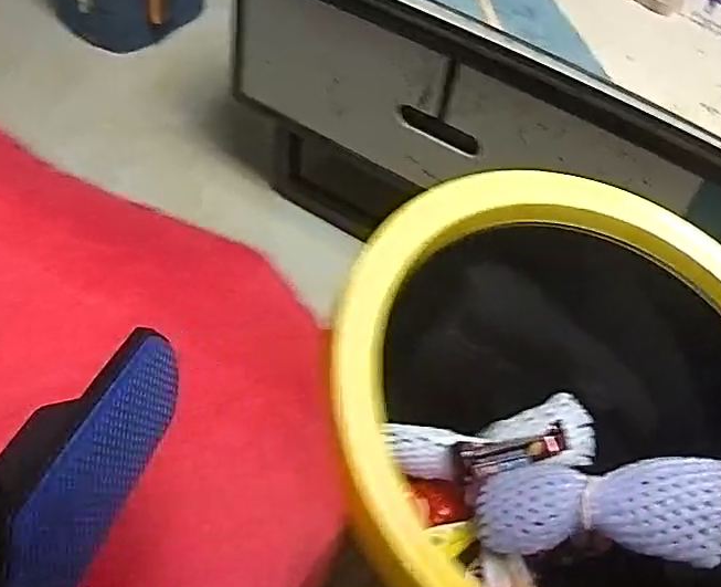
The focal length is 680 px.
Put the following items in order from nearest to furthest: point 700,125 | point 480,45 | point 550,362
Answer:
point 550,362 < point 700,125 < point 480,45

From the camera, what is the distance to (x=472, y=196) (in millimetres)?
326

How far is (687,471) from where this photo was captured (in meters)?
0.34

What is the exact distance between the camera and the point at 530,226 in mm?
350

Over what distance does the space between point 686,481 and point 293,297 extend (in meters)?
0.24

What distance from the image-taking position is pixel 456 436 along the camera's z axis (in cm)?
44.1

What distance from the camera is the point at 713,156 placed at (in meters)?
0.57

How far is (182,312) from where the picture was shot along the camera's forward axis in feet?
0.72

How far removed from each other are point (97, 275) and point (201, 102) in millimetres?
1003

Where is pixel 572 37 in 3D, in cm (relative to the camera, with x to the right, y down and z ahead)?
(21.5, -25.8, 63.2)

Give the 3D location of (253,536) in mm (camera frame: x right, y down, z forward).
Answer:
(-32, 71, 187)

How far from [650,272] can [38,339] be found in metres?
0.32

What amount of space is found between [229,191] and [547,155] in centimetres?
52.9

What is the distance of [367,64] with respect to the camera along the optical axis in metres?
0.74

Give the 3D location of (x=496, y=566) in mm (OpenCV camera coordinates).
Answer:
(82, 182, 415)

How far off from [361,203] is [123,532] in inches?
32.19

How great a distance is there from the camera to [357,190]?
94.7cm

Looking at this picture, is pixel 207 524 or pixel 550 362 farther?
pixel 550 362

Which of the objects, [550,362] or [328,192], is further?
[328,192]

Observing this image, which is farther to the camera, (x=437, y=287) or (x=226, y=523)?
(x=437, y=287)

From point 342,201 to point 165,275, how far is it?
0.77 metres

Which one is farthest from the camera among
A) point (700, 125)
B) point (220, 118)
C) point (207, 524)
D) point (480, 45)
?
point (220, 118)

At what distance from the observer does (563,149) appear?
0.68 m
